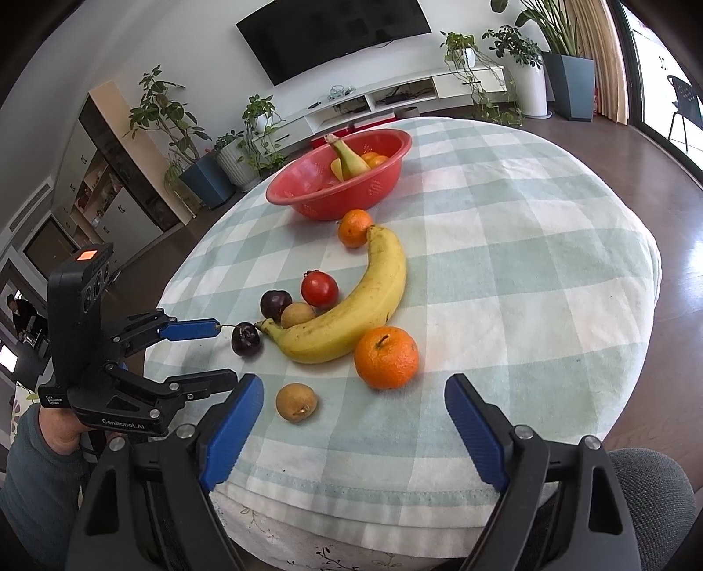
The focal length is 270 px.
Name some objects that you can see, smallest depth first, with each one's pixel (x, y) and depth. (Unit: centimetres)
- small brown round fruit: [295, 402], 15.9 cm
- yellow banana: [335, 333], 17.5 cm
- small brown round fruit: [297, 313], 20.7 cm
- red cherry tomato: [319, 289], 21.1 cm
- yellow banana: [352, 165], 24.0 cm
- red plastic bowl: [308, 185], 36.8 cm
- white tv stand: [434, 89], 134.5 cm
- green potted plant: [191, 131], 183.9 cm
- green potted plant: [230, 157], 190.7 cm
- green potted plant: [263, 156], 194.2 cm

